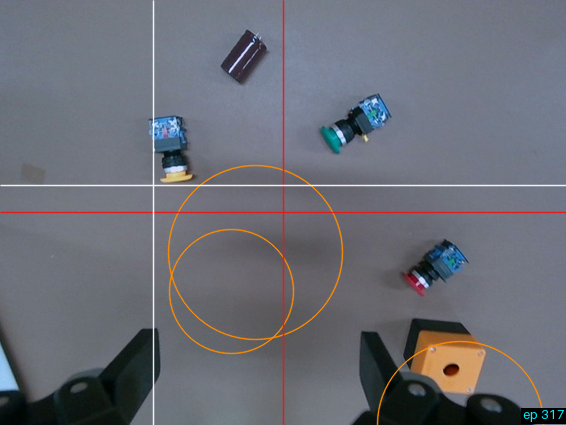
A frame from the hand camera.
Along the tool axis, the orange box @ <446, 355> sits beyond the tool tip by 0.264 m.
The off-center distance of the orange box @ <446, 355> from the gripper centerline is 0.225 m to the right.
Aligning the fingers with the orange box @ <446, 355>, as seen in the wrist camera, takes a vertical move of 0.158 m down.
